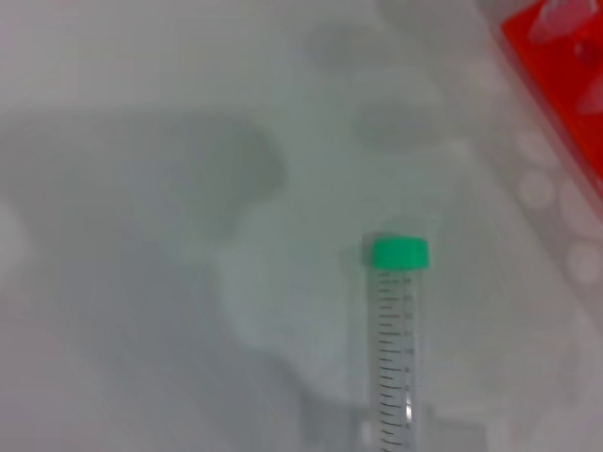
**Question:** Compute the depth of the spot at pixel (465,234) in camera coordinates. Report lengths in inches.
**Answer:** The camera is 9.4 inches from the spot at pixel (465,234).

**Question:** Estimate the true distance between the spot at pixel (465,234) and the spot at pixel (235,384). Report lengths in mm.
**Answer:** Somewhere around 111 millimetres.

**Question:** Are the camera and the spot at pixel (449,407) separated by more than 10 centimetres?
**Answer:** yes

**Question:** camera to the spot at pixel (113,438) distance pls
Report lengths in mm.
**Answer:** 200 millimetres from the camera.

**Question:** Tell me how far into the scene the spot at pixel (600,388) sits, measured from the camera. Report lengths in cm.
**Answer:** Roughly 24.1 centimetres from the viewpoint.

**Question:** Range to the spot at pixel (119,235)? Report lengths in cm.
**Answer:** About 21.0 centimetres.

